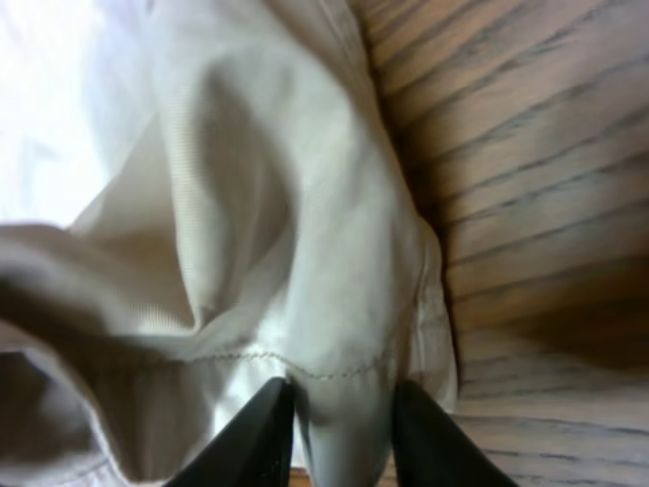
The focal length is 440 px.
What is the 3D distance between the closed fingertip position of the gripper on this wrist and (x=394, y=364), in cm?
1.4

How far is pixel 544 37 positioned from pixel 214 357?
113mm

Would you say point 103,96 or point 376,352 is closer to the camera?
point 376,352

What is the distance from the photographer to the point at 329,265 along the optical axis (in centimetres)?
9.7

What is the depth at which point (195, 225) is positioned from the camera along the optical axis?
0.334 feet

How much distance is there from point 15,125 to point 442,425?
229mm

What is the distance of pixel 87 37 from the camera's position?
16.1 cm

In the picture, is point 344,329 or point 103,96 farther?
point 103,96

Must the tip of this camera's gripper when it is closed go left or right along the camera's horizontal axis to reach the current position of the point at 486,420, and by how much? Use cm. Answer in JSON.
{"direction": "right", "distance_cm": 3.9}

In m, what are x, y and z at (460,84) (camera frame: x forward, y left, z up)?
(0.100, -0.031, 0.037)

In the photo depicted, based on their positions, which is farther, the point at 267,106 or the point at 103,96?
the point at 103,96

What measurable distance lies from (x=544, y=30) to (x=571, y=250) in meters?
0.05

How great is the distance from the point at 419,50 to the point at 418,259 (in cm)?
5.0

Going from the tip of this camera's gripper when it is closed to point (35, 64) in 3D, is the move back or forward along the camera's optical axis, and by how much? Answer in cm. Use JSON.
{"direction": "forward", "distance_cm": 9.0}

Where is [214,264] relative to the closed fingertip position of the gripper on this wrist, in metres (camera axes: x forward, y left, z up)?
(0.010, 0.029, 0.030)

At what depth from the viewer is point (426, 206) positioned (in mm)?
110

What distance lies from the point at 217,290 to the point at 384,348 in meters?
0.04

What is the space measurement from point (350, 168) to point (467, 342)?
2.13 inches

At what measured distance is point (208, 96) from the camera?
99 millimetres

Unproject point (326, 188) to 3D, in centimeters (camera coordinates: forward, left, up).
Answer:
(9.8, -0.1, 1.2)

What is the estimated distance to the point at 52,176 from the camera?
0.20 m

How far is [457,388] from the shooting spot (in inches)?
4.52

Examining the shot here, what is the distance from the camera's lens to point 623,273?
8.8cm

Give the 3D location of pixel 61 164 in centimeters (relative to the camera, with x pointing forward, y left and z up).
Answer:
(19.3, 11.3, 3.4)

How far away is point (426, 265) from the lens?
10.6 cm
